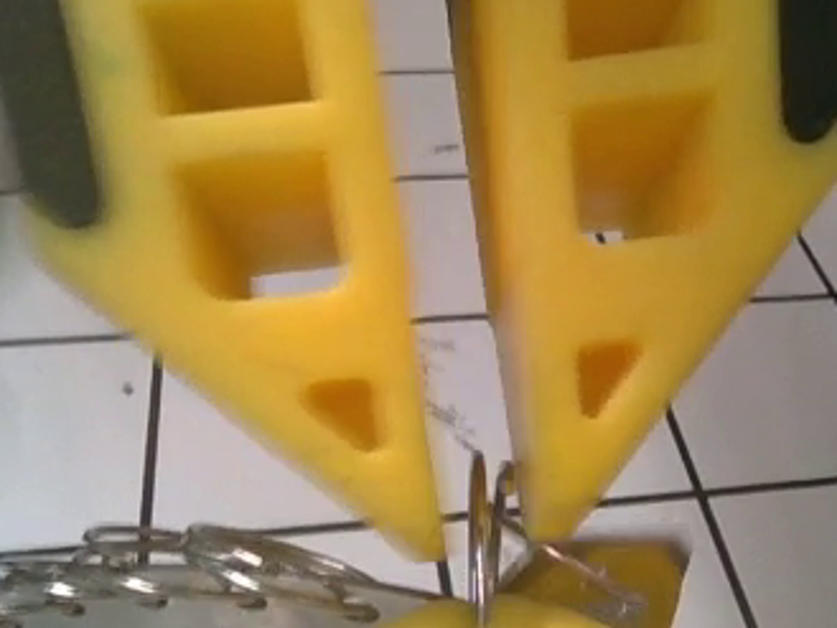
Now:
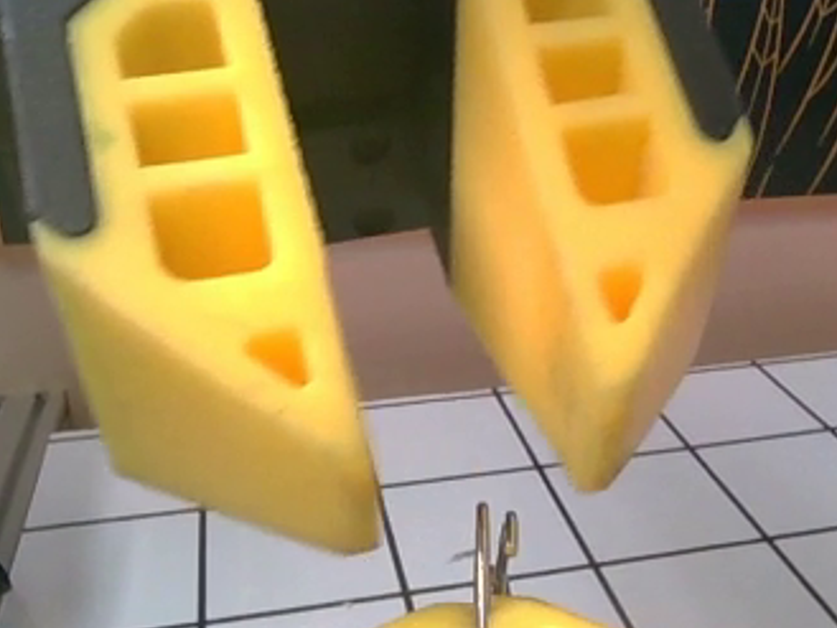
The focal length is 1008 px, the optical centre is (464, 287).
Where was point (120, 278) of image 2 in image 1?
moved
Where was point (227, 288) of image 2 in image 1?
moved
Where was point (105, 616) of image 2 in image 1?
hidden
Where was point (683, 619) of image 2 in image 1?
hidden
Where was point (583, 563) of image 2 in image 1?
hidden
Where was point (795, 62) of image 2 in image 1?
out of view
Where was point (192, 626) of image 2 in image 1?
hidden
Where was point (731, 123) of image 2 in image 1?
moved
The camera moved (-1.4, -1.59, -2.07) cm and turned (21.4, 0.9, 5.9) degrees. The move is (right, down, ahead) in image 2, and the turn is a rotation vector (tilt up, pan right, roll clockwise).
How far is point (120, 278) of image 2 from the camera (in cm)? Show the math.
Same point in image 1: it moved, so can't triangulate
Depth ≈ 9.1 cm
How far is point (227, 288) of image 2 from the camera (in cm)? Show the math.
Same point in image 1: it moved, so can't triangulate
Depth ≈ 9.2 cm
